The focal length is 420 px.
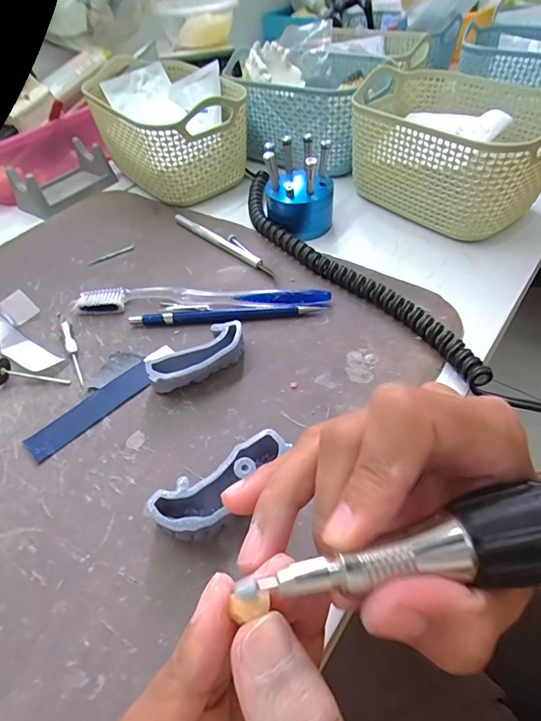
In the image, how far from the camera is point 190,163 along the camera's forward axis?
38.4 centimetres

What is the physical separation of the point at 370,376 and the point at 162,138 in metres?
0.28

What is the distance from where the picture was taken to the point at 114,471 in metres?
0.23

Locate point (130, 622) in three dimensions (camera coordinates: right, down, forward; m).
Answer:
(-0.060, 0.113, 0.178)

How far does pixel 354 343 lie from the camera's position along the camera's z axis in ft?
0.91

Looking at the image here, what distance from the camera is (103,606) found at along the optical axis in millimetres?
183

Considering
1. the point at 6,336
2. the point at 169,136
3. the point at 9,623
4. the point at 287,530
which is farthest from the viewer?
the point at 169,136

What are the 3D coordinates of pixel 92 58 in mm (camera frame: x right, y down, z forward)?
(-213, -363, 499)

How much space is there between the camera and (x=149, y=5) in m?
0.48

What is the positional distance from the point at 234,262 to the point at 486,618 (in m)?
0.29

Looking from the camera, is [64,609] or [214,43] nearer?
[64,609]

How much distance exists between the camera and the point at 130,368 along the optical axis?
27.4 cm

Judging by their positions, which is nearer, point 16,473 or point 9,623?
point 9,623

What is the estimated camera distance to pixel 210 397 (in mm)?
256

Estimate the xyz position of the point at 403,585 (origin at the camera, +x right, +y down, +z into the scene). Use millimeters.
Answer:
(34, 58, 107)

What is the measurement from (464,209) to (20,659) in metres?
0.38

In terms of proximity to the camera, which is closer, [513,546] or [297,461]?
[513,546]

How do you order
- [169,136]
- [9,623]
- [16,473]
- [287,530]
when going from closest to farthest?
[287,530]
[9,623]
[16,473]
[169,136]

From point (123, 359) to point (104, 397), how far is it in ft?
0.10

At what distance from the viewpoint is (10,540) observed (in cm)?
20.4

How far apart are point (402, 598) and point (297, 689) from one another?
0.03 meters

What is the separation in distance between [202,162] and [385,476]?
0.37 metres

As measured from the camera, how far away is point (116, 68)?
46.8 centimetres
